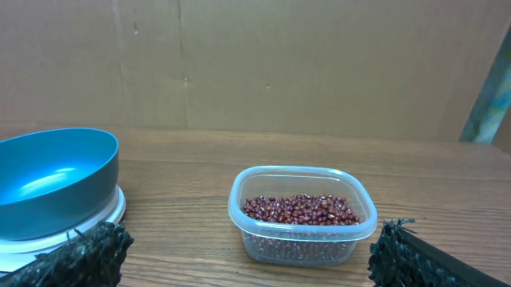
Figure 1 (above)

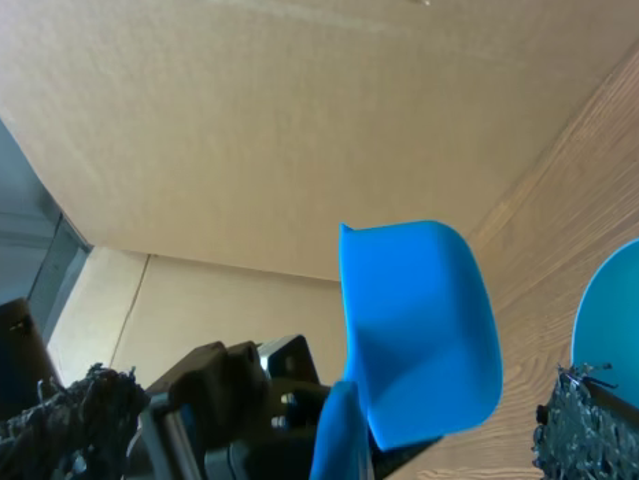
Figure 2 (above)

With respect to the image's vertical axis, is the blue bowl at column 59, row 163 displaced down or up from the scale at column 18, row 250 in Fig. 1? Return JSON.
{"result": "up"}

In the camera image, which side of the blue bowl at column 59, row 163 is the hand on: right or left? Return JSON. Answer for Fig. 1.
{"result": "right"}

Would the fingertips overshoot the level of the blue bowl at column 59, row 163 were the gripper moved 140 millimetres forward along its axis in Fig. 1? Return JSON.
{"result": false}

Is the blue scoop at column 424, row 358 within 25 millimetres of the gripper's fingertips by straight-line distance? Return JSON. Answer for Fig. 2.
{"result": false}

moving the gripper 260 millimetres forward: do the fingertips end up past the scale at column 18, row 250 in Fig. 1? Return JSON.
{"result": true}

